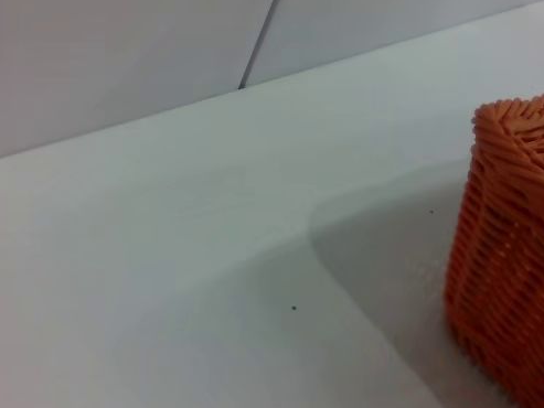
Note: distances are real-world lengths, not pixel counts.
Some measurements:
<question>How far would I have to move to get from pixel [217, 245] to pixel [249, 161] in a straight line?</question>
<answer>6.6 centimeters</answer>
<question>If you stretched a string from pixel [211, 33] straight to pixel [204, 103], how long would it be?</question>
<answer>4.7 centimeters</answer>
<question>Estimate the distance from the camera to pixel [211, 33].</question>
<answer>32.9 centimeters</answer>
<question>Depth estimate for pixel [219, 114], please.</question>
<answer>36.3 centimeters</answer>
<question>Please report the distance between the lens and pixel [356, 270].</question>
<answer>31.2 centimeters</answer>
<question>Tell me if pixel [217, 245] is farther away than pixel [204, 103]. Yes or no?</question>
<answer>no</answer>
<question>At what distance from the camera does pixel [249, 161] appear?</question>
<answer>34.3 centimeters</answer>
